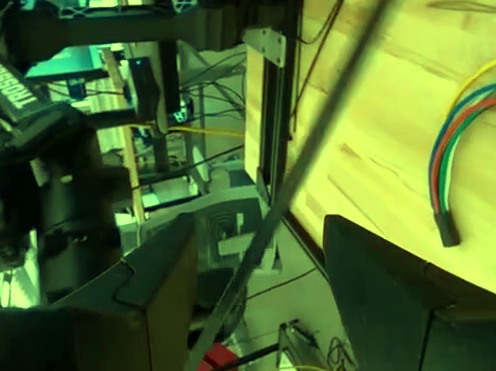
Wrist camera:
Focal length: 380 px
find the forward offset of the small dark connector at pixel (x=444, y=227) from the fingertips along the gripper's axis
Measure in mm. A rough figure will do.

~244 millimetres

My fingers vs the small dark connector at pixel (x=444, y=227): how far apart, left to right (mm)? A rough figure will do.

201 millimetres right

